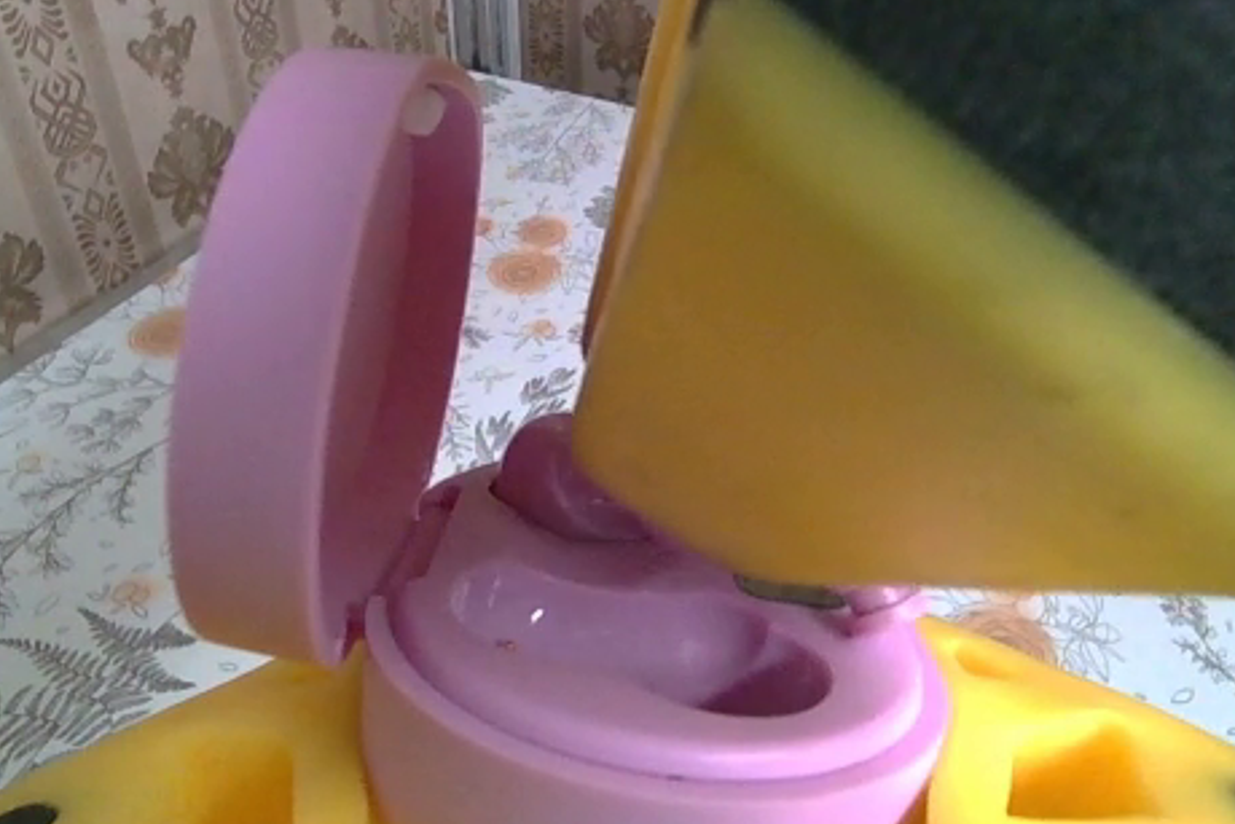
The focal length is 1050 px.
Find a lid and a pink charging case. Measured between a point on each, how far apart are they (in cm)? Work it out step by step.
Lid: at (326, 310), depth ≈ 5.9 cm
Pink charging case: at (624, 744), depth ≈ 5.9 cm
Gap in the image plane ≈ 3.0 cm
Depth gap = 5.9 − 5.9 = 0.0 cm
Distance = √(gap in the image plane² + depth gap²) = √(3.0² + 0.0²) = 3.0 cm
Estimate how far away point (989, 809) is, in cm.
6.3
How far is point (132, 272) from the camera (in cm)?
59.2
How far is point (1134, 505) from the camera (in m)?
0.040
